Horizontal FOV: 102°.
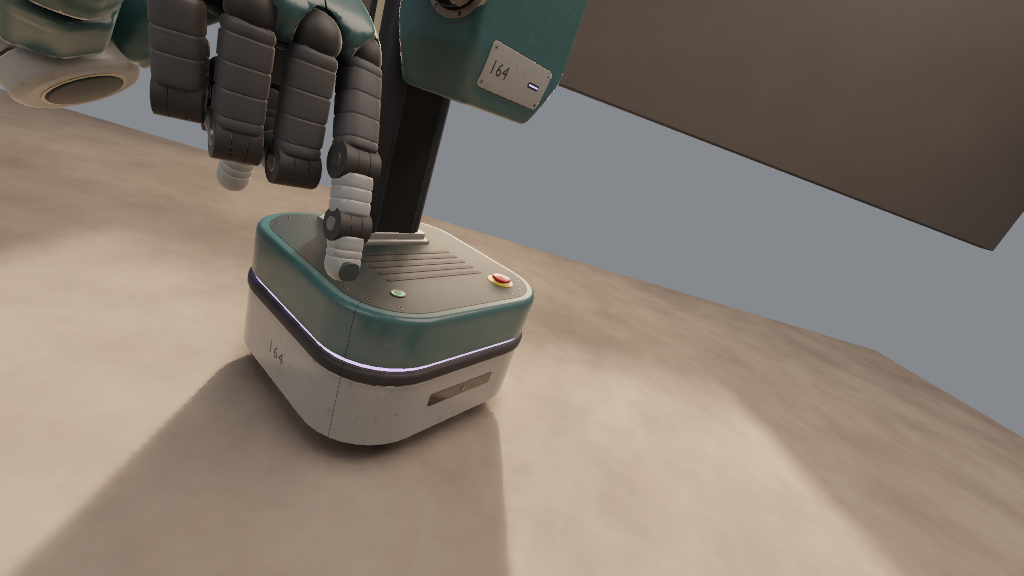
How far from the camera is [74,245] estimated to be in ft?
2.795

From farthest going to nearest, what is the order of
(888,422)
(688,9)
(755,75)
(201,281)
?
1. (755,75)
2. (688,9)
3. (888,422)
4. (201,281)

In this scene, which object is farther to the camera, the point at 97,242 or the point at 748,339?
the point at 748,339

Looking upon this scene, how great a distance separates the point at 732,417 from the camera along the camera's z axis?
1100mm

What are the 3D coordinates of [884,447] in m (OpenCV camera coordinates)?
(1.101, 0.471, 1.240)

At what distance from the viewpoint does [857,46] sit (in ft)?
5.538

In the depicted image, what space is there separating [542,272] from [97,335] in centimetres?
133.3

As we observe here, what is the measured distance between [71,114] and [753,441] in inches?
101.76

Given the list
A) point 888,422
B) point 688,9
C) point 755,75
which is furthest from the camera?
point 755,75

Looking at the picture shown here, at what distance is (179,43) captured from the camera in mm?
134

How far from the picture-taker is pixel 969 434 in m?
1.610

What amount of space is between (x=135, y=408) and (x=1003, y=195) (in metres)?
3.242

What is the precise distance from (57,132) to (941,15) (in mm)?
3284

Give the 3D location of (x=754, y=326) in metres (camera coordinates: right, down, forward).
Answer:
(1.190, 0.189, 2.059)

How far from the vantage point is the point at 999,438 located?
1688 millimetres

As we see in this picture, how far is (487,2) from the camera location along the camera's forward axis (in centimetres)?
48.5

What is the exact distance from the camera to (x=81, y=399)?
54.9 centimetres

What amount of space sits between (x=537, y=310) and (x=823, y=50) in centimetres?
159.1

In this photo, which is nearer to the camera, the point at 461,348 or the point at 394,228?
the point at 461,348

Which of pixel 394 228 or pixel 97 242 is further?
pixel 97 242

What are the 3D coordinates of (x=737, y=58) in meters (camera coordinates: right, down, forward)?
(0.896, -0.912, 1.667)

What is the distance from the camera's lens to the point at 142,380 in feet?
1.990

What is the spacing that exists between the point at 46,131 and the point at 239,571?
5.757 ft
